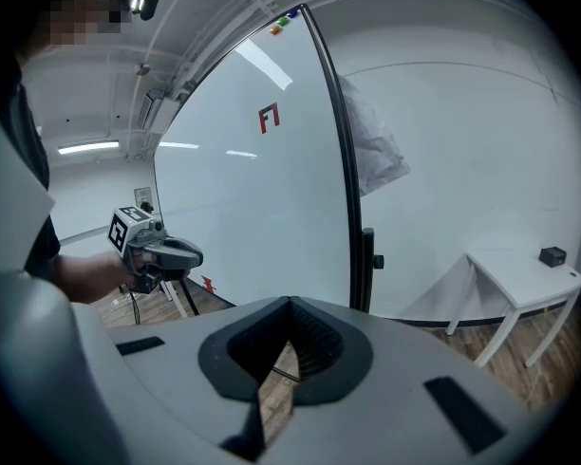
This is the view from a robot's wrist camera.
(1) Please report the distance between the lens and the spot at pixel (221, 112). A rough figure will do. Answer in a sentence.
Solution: The camera is 12 inches from the spot at pixel (221, 112).
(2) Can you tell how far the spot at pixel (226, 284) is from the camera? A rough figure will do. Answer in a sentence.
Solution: The camera is 20 inches from the spot at pixel (226, 284).
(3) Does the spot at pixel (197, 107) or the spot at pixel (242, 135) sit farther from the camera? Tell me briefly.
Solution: Probably the spot at pixel (197, 107).
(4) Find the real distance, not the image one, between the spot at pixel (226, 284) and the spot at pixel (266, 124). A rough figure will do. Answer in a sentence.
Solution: It's about 21 inches.
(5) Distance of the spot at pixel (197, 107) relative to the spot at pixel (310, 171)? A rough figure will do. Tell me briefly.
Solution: About 20 inches.
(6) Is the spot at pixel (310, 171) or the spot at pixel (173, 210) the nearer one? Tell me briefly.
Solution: Should be the spot at pixel (310, 171).
